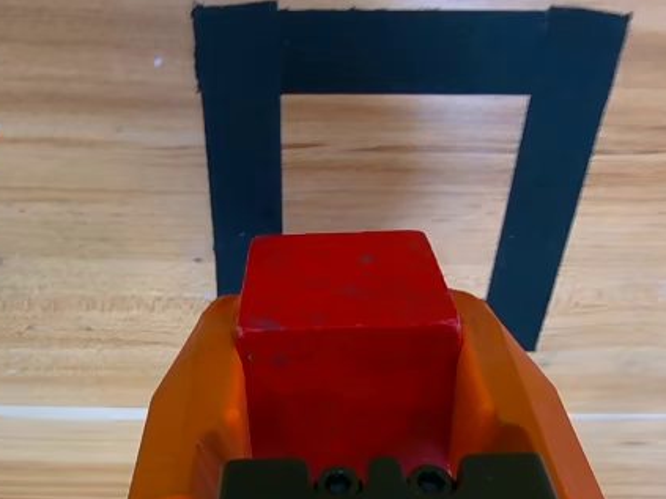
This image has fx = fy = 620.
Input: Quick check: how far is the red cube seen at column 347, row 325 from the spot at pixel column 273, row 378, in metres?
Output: Looks like 0.018m.
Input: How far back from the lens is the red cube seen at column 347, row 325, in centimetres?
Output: Estimated at 10.9cm.
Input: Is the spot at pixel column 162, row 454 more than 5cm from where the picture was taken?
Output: yep
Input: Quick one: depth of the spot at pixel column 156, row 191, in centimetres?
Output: Close to 16.9cm.
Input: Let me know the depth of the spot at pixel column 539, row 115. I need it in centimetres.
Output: Roughly 16.2cm.
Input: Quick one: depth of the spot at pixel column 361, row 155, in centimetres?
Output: That's 16.6cm.
